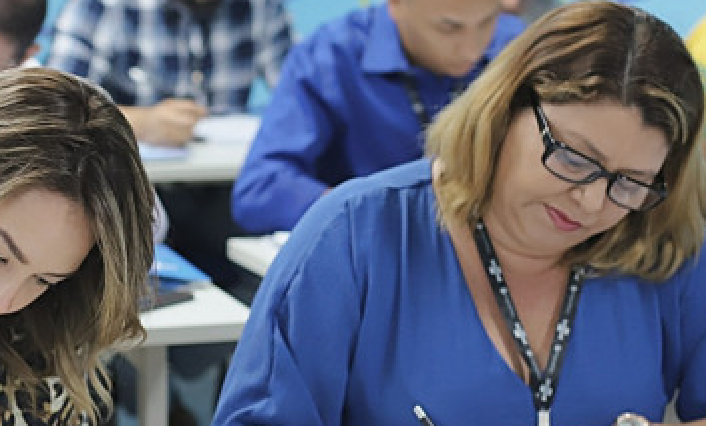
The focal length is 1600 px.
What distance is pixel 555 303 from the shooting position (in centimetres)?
234

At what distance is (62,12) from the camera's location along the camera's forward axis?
536 cm

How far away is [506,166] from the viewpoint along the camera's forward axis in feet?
7.41

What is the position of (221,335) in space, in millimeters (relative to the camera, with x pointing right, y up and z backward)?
(-245, -229, -2993)

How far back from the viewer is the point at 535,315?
2.32m

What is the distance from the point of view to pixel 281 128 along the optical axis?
3.97 m

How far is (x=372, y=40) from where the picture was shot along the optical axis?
3.99 m

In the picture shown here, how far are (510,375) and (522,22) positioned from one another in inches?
99.8

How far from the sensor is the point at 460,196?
2264 mm

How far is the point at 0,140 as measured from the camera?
1.82 m

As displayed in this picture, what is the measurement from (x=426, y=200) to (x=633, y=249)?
305mm

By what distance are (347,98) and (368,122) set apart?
8 centimetres

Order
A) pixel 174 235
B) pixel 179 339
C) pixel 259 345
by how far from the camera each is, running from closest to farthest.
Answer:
pixel 259 345 → pixel 179 339 → pixel 174 235

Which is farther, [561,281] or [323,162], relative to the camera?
[323,162]

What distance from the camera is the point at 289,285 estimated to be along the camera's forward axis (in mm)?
2193

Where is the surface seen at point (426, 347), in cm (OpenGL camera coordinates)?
(10, -19, -224)

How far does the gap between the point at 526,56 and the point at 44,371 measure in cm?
78

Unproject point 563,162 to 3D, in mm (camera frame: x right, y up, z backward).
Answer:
(279, 67, -2189)

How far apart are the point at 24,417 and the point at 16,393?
3 cm

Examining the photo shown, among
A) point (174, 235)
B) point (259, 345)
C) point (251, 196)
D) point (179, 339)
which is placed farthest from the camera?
point (174, 235)

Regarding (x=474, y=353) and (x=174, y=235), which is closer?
(x=474, y=353)

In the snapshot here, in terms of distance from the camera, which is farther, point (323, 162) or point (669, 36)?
point (323, 162)

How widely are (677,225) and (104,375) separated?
33.4 inches
